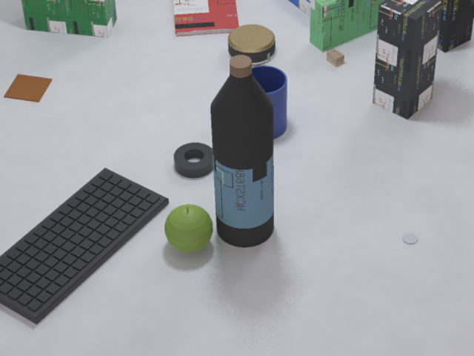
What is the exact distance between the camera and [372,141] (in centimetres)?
193.4

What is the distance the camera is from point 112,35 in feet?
7.14

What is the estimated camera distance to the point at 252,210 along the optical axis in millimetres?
1710

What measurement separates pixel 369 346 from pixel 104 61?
78.9 cm

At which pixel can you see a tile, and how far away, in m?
(28, 87), 2.059 m

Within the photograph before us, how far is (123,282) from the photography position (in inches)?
67.42

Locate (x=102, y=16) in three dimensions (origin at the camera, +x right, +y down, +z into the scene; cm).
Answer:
(-24.5, -29.3, 214.2)

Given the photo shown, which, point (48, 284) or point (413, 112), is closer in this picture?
point (48, 284)

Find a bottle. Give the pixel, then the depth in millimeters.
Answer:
[243,158], 1642 millimeters

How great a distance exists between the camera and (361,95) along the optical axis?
202.6cm

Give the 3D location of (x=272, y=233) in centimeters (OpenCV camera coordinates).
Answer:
(5.3, 8.3, 177.8)

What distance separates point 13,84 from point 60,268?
1.574ft

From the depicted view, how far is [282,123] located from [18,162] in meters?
0.43

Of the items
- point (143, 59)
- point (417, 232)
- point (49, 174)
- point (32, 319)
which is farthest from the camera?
point (143, 59)

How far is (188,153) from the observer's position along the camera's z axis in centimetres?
190.3

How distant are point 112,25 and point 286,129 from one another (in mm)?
436

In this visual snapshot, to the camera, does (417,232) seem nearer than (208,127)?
Yes

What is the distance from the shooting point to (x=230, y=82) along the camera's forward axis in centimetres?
159.6

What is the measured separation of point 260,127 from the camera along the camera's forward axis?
5.297 ft
